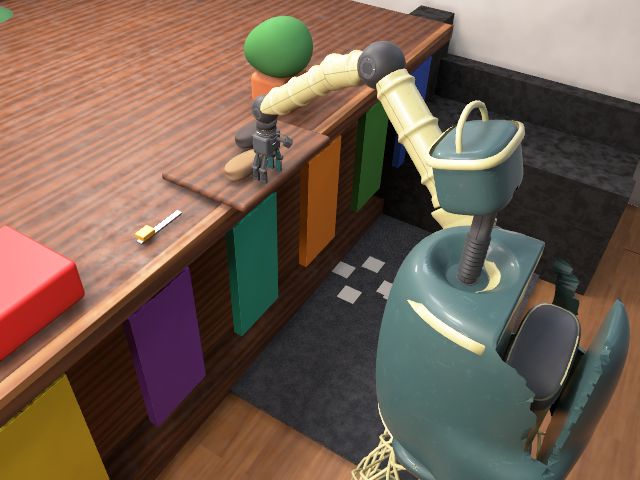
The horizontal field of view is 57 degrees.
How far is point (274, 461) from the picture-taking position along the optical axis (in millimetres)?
2463

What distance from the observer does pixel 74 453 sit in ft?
5.586

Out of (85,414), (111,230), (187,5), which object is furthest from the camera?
(187,5)

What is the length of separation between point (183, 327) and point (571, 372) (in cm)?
120.3

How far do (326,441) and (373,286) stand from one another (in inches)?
38.10

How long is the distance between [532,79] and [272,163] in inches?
96.45

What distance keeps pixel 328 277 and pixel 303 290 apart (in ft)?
0.887

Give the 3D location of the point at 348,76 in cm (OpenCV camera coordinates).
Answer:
(7.1, -40.7, 146.2)

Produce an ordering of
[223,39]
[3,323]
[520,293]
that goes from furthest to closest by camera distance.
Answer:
[223,39] > [3,323] > [520,293]

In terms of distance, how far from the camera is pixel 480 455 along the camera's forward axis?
3.699ft

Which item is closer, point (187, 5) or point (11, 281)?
point (11, 281)

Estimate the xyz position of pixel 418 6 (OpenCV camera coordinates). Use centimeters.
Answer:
(65.8, -156.0, 392.7)

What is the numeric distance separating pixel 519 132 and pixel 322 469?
1.889 m

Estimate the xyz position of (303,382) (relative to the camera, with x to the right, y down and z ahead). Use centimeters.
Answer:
(-7.7, 66.2, 273.0)

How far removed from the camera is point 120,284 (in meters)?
1.618

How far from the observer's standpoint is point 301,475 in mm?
2421

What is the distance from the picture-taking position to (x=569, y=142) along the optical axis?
12.052ft

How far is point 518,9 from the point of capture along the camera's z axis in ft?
11.826

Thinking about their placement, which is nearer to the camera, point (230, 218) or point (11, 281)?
point (11, 281)

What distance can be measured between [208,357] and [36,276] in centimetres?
132.4

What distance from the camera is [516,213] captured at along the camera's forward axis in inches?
125.43

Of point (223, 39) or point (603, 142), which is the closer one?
point (223, 39)

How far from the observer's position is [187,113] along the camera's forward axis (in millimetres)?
2333
